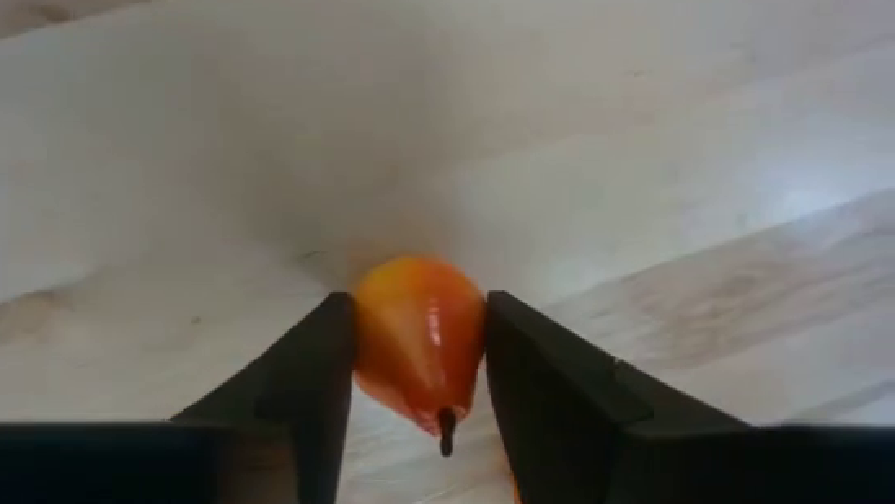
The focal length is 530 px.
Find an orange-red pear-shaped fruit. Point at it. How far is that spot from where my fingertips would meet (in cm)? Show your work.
Where the fingertips would meet: pixel (425, 316), depth ≈ 11.0 cm
Orange-red pear-shaped fruit: pixel (418, 299), depth ≈ 9.6 cm
Forward = object depth - fingertip depth = 9.6 - 11.0 = -1.4 cm
Right of the fingertips ≈ -0.3 cm
Down from the fingertips ≈ -0.5 cm
Straight-line distance = √(forward² + right² + down²) = √((-1.4)² + (-0.3)² + (-0.5)²) = 1.5 cm
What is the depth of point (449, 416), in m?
0.09
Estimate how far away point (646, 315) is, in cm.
14.4
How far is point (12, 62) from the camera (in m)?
0.08
